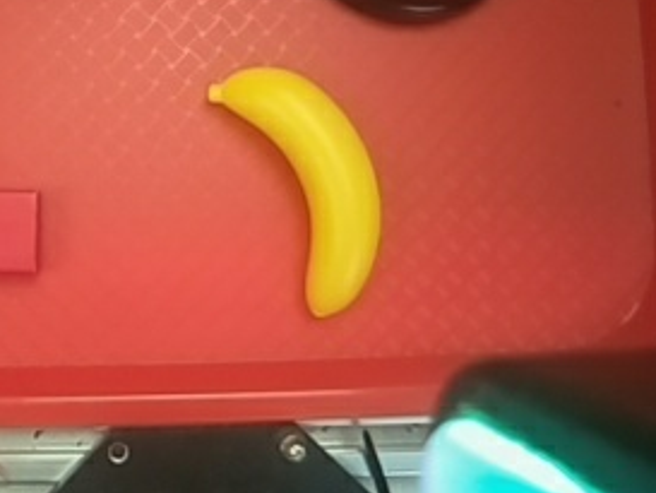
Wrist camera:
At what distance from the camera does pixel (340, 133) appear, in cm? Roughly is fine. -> 27
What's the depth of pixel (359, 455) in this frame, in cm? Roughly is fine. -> 30
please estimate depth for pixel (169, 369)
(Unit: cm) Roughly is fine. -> 28
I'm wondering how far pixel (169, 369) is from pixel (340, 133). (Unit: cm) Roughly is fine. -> 10
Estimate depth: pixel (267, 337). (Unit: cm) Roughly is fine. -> 29
